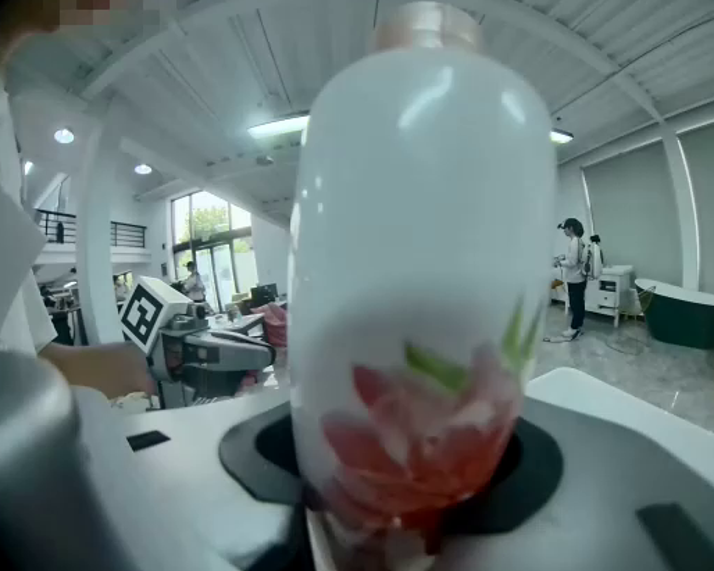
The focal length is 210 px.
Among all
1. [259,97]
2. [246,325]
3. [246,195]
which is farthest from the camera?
[246,195]

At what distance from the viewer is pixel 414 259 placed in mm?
80

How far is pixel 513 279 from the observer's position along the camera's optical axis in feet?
0.245

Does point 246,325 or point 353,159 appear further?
point 246,325

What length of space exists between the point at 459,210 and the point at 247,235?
756.7 centimetres

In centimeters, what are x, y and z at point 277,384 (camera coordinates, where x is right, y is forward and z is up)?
(-104.7, 256.2, -126.4)

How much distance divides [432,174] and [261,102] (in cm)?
241.9

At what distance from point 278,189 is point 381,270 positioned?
4407 mm

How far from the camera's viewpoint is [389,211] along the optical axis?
8.1 cm

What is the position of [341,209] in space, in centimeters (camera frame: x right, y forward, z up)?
(-0.7, 8.8, 3.3)

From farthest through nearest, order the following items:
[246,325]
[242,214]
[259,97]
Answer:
[242,214] → [246,325] → [259,97]

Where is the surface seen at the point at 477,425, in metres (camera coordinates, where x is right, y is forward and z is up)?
(0.055, 0.080, -0.069)

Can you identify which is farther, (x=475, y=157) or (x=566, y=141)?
(x=566, y=141)

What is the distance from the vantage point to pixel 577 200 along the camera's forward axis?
2.393 meters

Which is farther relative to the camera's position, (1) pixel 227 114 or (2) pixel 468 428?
(1) pixel 227 114

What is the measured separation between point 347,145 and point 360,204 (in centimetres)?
3.1

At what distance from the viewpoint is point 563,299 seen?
2961 mm

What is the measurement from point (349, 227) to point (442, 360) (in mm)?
69

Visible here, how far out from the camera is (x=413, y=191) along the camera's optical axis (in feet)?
0.254

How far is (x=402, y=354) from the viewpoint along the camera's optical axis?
8.4cm

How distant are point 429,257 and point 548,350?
9.920 feet

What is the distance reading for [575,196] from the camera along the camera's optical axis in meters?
2.400

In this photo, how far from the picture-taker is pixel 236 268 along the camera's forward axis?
260.77 inches
